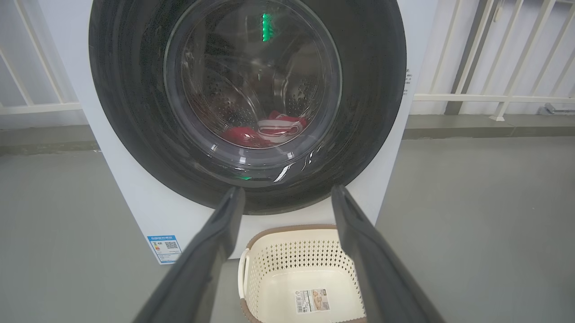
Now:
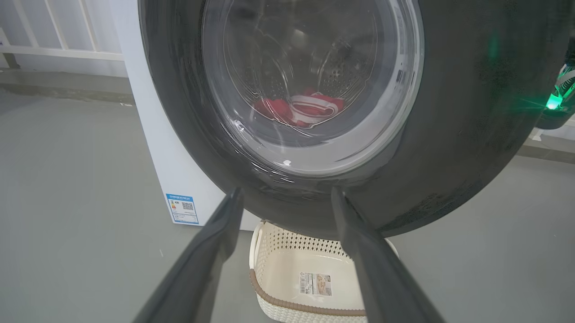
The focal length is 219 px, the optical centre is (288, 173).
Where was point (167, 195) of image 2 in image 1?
[148, 238]
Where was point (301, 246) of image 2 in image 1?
[292, 264]
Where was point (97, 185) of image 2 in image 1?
[77, 238]
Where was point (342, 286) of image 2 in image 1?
[338, 298]
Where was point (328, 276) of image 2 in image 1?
[323, 290]
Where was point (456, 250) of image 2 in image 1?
[442, 239]
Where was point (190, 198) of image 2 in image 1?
[173, 236]
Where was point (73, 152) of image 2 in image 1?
[49, 208]
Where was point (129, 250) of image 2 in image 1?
[117, 301]
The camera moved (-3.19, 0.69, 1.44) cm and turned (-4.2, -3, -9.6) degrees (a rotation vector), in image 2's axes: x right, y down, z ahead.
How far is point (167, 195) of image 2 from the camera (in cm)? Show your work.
Match in image 1: (148, 238)
Lens distortion: small
Without the rotation = (148, 238) rotated by (4.2, 3, 9.6) degrees = (158, 197)
Parallax in x = 158 - 167 = -9 px, too small to triangulate
Estimated depth ≈ 55.7 cm
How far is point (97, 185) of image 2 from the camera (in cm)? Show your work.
Match in image 1: (77, 238)
Lens distortion: too large to triangulate
Estimated depth ≈ 74.2 cm
